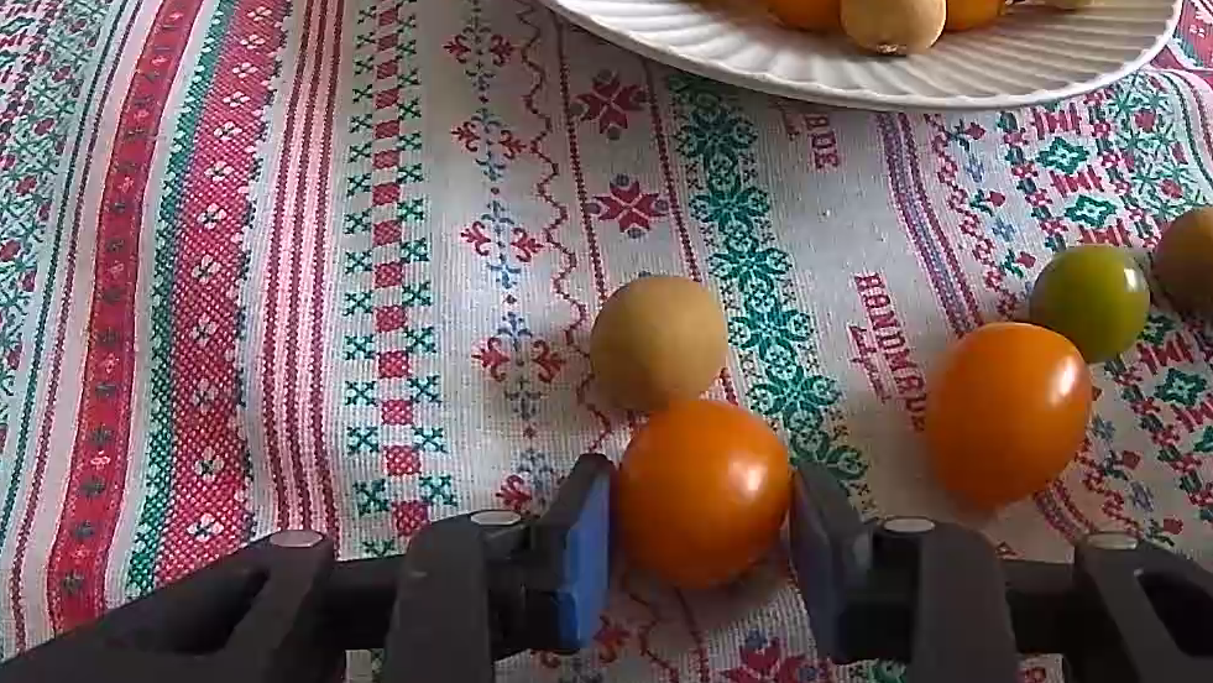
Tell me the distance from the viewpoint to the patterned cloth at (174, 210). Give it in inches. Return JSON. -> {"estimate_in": 7.5}
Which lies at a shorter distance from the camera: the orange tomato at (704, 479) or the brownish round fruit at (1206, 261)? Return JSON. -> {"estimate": "orange tomato"}
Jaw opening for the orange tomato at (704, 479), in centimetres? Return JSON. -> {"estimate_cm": 2.8}
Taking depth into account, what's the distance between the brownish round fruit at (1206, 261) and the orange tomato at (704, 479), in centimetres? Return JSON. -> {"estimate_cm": 14.0}
